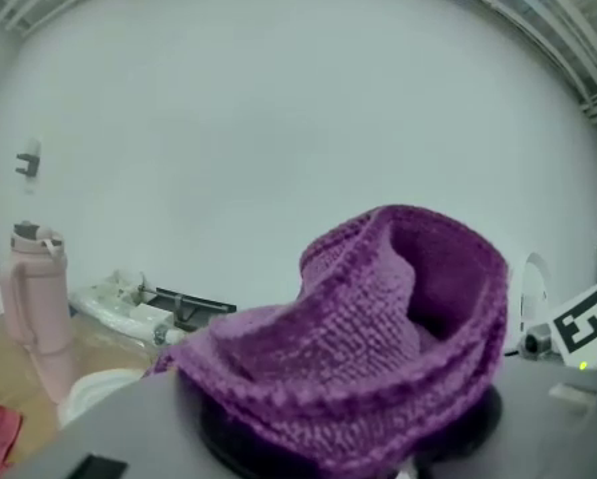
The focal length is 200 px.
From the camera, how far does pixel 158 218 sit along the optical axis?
24.86 inches

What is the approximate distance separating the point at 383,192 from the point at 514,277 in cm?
70.6

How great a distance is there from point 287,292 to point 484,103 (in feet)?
3.85

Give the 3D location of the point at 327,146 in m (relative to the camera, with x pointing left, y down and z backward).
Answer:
(-0.086, -0.298, -0.605)

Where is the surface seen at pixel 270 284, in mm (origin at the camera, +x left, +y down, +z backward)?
(87, 136, -617)

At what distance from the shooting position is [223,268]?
626 millimetres

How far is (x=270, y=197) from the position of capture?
616 mm

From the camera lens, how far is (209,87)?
613 mm

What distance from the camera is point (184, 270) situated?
631mm

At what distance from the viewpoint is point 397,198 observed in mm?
592

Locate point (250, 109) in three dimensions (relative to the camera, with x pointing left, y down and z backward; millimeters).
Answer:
(174, -430, -611)

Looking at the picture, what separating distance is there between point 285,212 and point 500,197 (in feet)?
2.83

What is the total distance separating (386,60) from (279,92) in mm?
454

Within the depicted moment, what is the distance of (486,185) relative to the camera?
56.9 centimetres

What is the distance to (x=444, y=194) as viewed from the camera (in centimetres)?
58.0

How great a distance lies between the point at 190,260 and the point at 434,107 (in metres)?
1.04

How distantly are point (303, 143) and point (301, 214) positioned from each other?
0.749ft

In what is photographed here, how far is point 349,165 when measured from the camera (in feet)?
1.98
